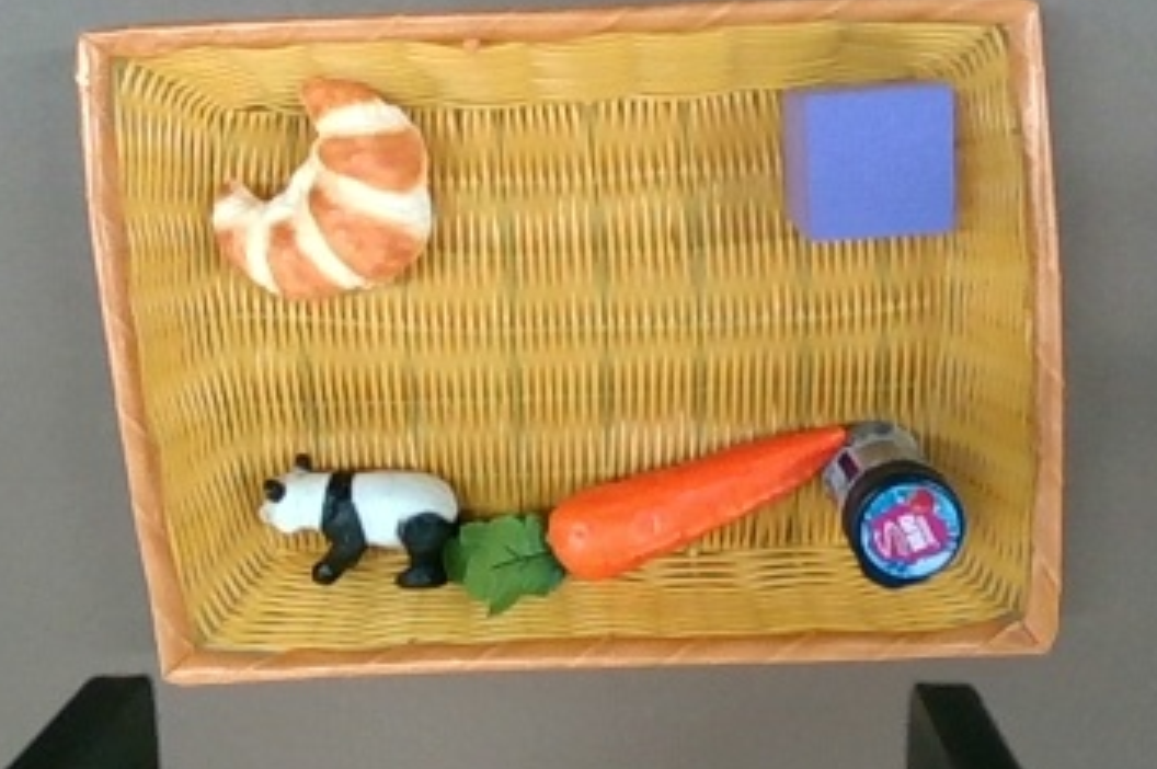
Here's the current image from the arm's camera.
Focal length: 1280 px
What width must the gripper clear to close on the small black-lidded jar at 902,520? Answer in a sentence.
For the small black-lidded jar at 902,520, the width is 4.3cm.
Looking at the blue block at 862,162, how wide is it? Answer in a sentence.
The true width of the blue block at 862,162 is 6.9cm.
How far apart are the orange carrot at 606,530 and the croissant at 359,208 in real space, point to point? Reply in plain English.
Straight-line distance, the orange carrot at 606,530 to the croissant at 359,208: 18.1cm.
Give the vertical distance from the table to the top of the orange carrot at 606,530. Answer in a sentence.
The top of the orange carrot at 606,530 is 3.9cm above the table.
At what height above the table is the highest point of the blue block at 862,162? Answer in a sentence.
The top of the blue block at 862,162 is 6.9cm above the table.
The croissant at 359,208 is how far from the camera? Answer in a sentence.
From the lens, the croissant at 359,208 is about 54.0cm away.
